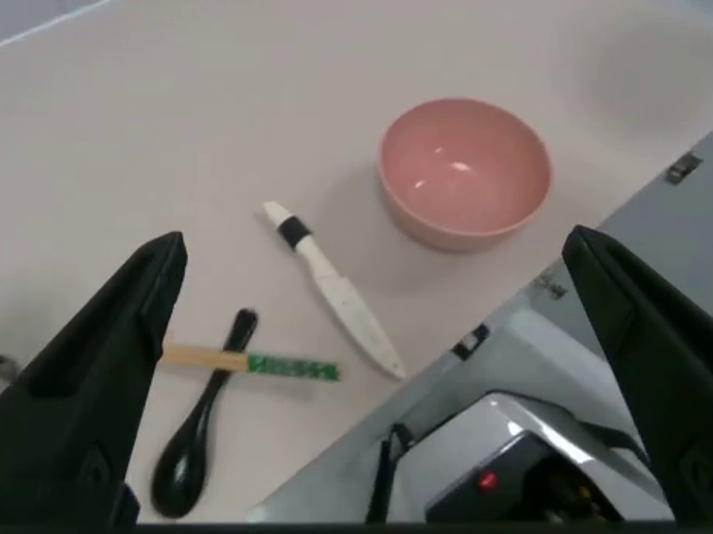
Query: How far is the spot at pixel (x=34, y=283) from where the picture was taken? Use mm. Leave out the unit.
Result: 446
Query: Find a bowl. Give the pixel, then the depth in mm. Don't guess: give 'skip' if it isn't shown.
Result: (x=463, y=170), 503 millimeters
